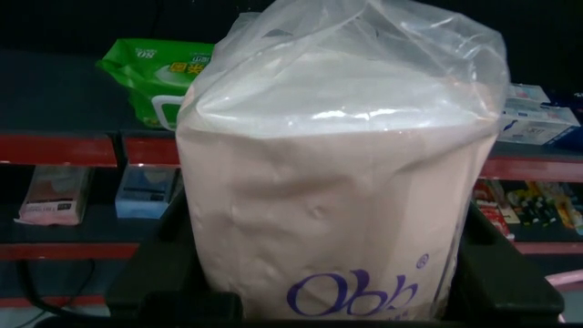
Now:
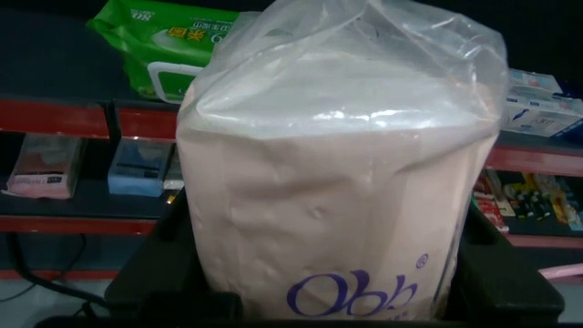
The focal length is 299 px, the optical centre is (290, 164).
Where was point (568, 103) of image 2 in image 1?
[556, 112]
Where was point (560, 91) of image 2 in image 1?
[548, 101]
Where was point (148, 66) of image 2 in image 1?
[152, 99]
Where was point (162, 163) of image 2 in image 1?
[168, 186]
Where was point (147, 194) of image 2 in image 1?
[153, 217]
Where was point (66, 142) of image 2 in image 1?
[75, 170]
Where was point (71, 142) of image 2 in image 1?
[80, 170]
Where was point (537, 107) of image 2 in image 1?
[526, 117]
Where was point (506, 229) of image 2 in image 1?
[512, 236]
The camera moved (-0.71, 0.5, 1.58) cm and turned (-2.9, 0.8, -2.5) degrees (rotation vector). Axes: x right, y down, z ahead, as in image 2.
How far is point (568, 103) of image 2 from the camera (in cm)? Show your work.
Match in image 1: (556, 112)
Lens distortion: small
Corrected for the turn = (556, 112) rotated by (2.9, -0.8, 2.5) degrees = (553, 109)
Shift in x = 553 - 568 = -15 px
Pixels from centre = 553 - 290 = 263 px
Depth = (focal length × move right - pixels from centre × move ahead) / shift = (299 × (-0.71) - 263 × 1.58) / (-15) = (-212.29 - 415.54) / (-15) = -627.83 / (-15) = 41.9 cm
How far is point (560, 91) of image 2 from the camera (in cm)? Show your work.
Match in image 1: (548, 101)
Lens distortion: small
Corrected for the turn = (548, 101) rotated by (2.9, -0.8, 2.5) degrees = (546, 97)
Shift in x = 546 - 560 = -14 px
Pixels from centre = 546 - 290 = 256 px
Depth = (focal length × move right - pixels from centre × move ahead) / shift = (299 × (-0.71) - 256 × 1.58) / (-14) = (-212.29 - 404.48) / (-14) = -616.77 / (-14) = 44.1 cm
